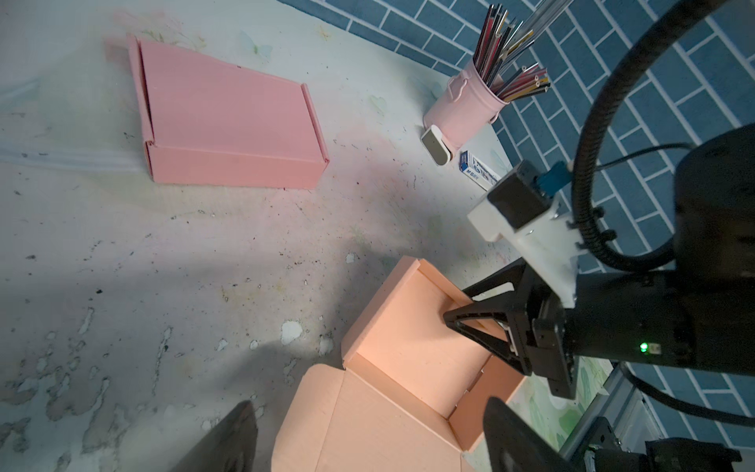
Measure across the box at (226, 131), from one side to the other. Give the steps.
Real size ≈ 11.2 cm
Opposite edges: (225, 184), (229, 63)
Size in the image = √((229 - 225)² + (184 - 63)²) = 121 px
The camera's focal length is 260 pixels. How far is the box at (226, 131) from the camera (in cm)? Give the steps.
Depth = focal length · real size / size in the image = 260 · 11.2 / 121 = 24.1 cm
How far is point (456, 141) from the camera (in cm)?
48.9
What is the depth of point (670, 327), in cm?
15.1
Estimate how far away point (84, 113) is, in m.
0.219
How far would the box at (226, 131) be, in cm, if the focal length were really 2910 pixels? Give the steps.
Depth = focal length · real size / size in the image = 2910 · 11.2 / 121 = 269.4 cm
